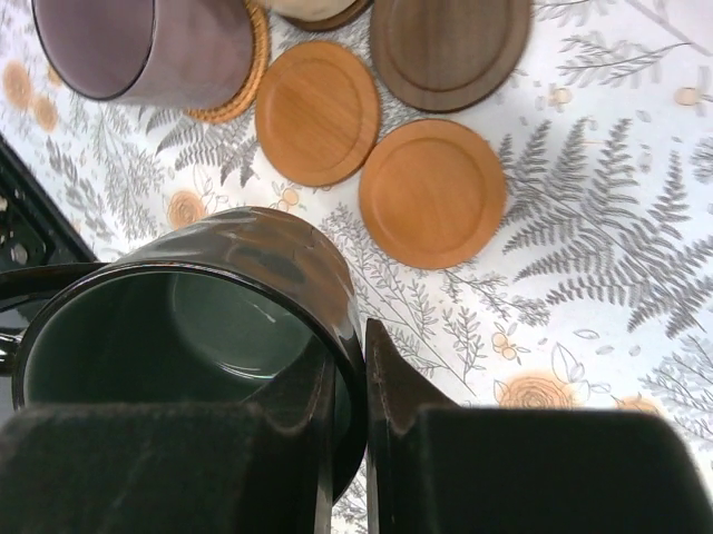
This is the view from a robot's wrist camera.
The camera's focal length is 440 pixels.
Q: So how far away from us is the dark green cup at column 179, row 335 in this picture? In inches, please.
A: around 6.8in
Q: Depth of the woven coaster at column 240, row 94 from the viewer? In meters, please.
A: around 0.298m
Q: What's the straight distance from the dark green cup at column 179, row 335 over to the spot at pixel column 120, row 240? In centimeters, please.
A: around 26.2cm
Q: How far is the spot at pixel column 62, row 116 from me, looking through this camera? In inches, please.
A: around 14.9in
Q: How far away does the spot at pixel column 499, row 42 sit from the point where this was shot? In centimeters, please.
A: around 23.0cm
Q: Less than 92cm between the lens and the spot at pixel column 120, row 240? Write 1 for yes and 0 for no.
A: 1
